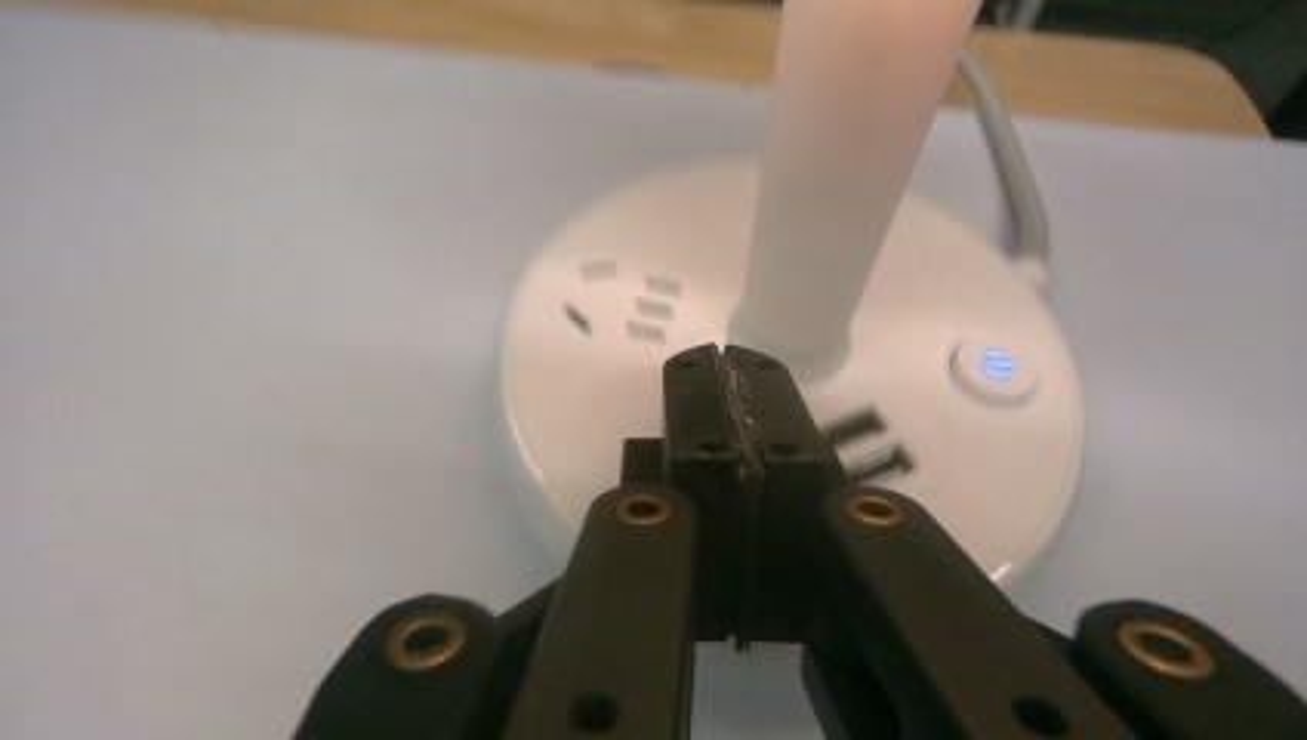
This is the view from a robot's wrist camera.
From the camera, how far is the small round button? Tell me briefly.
It's about 128 mm away.

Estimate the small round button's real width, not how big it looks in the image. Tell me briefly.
I'd estimate 17 mm.

